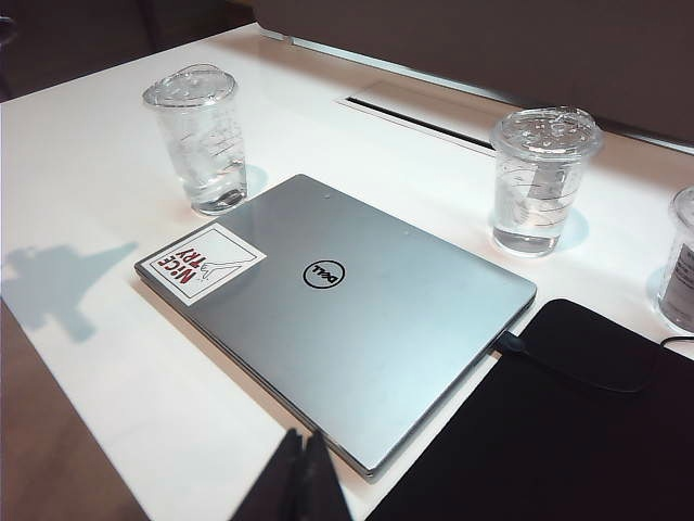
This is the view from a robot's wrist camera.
Which is at a greater distance from the camera, point 397,352 or point 26,60?
(A) point 397,352
(B) point 26,60
(B)
So which is further, the silver Dell laptop seen at 358,315 or point 550,46?
(A) the silver Dell laptop seen at 358,315
(B) point 550,46
(B)
how much behind point 220,279 is point 599,182
(A) 12.8 centimetres
(B) 8.1 centimetres
(A)
Distance of point 33,251 from camera < 40 centimetres?
(A) Yes
(B) No
(B)
Distance of point 9,322 from the lens?
(A) 9.1 centimetres
(B) 47.0 centimetres
(C) 15.8 centimetres
(D) 27.2 centimetres
(B)
